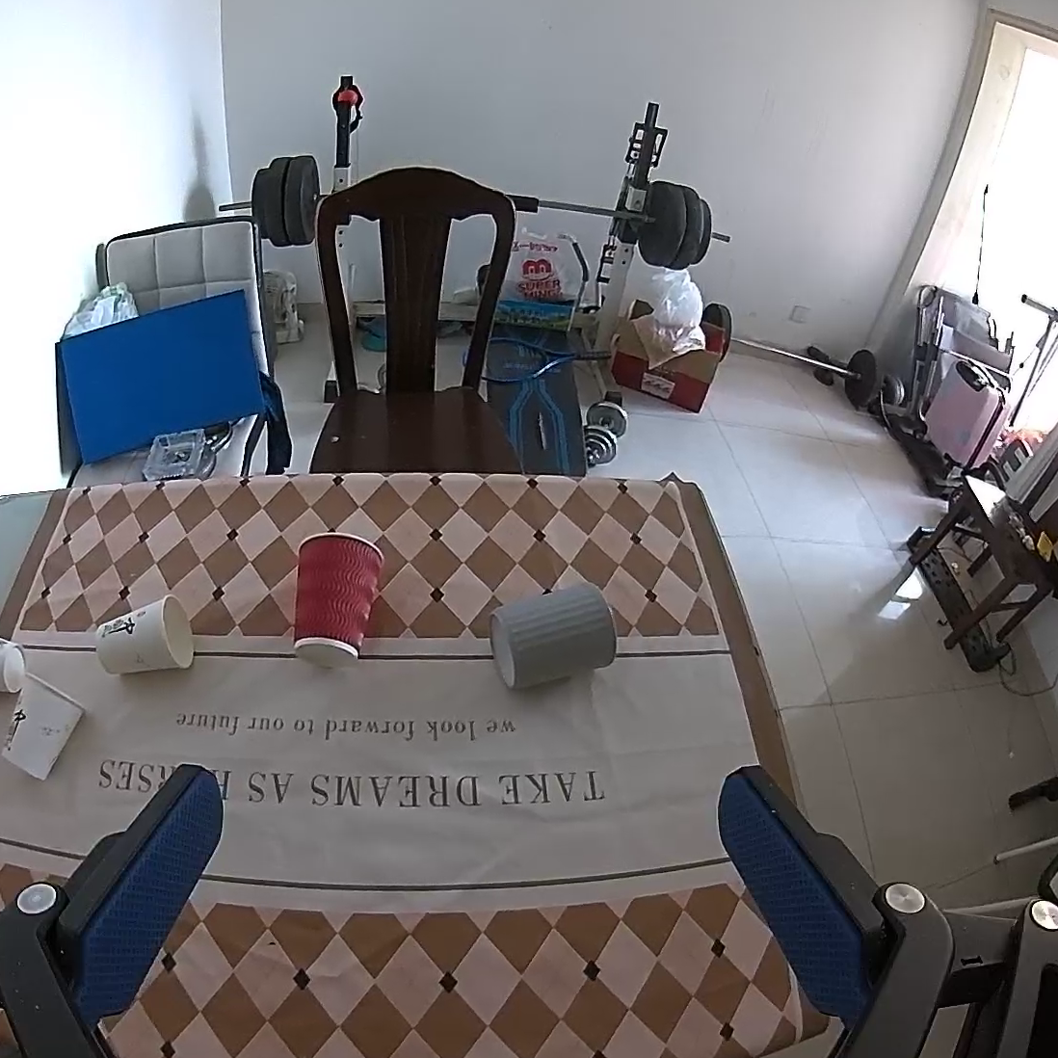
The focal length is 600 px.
Say someone nudges the red paper cup located at column 338, row 565 straight away from the middle of the picture. Would it slide right or left?
left

Using column numbers that increase to the right, is the column of the red paper cup located at column 338, row 565 the smaller number compared with the grey ribbed cup located at column 547, row 638?
yes

